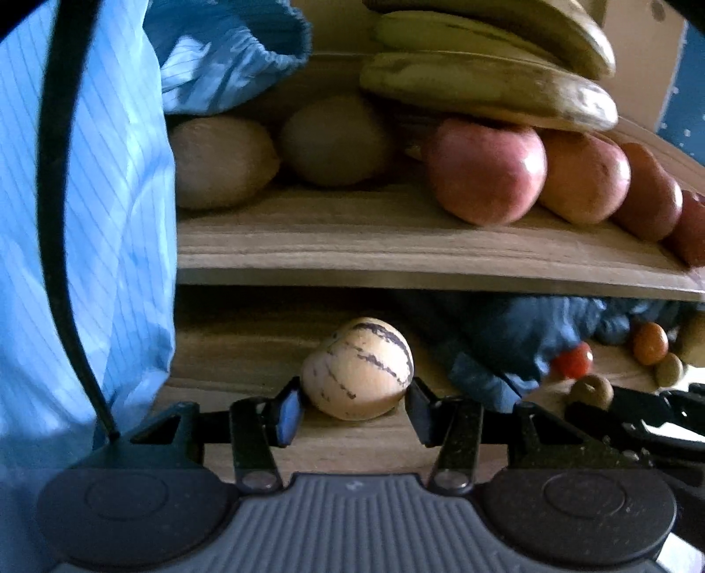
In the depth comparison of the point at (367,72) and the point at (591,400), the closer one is the point at (367,72).
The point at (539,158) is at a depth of 12 cm.
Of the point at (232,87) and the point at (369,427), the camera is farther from the point at (369,427).
